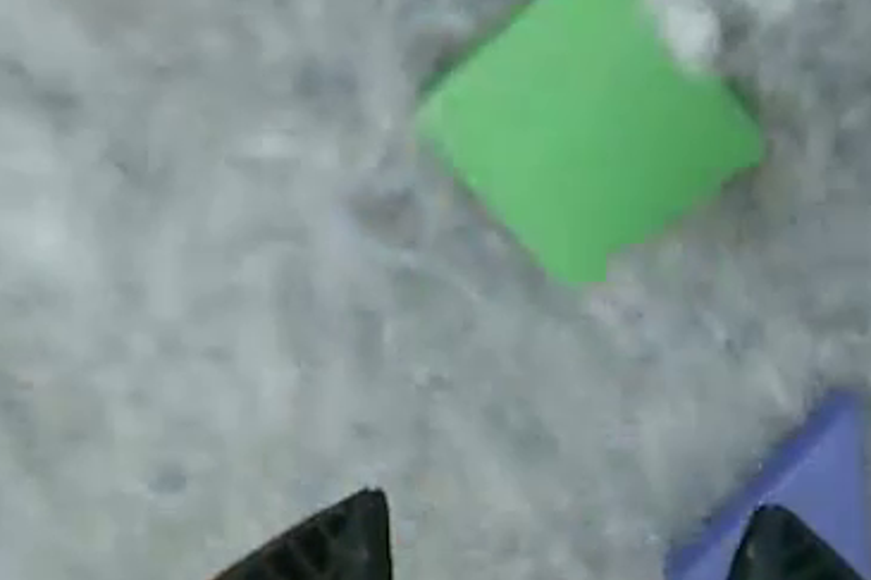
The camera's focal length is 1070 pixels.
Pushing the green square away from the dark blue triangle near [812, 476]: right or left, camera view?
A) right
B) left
B
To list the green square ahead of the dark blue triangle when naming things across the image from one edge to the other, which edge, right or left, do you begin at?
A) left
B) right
A
